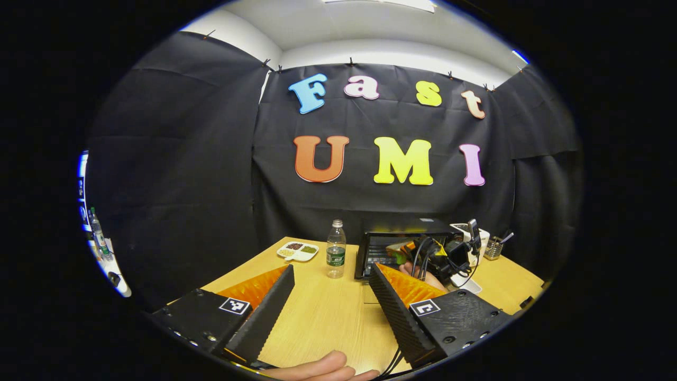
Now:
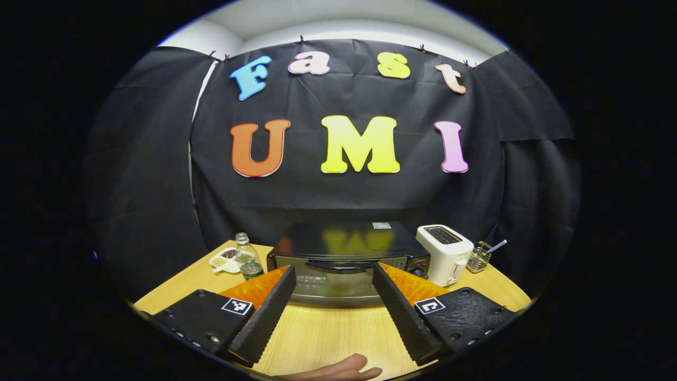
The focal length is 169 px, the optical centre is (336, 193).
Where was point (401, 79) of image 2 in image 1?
[434, 107]
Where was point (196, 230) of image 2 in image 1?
[250, 226]
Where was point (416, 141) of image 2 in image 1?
[445, 160]
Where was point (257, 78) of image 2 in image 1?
[316, 95]
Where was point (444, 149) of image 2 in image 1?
[466, 167]
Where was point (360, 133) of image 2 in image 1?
[404, 153]
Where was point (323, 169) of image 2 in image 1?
[376, 180]
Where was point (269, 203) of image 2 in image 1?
[328, 205]
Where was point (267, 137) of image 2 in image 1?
[329, 150]
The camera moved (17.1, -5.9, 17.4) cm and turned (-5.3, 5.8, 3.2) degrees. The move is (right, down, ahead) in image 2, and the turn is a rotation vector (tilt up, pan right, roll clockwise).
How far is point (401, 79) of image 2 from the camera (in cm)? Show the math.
In image 1: (434, 107)
Lens distortion: too large to triangulate
Depth ≈ 67.5 cm
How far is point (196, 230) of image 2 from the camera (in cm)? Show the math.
In image 1: (250, 226)
Lens distortion: too large to triangulate
Depth ≈ 63.9 cm
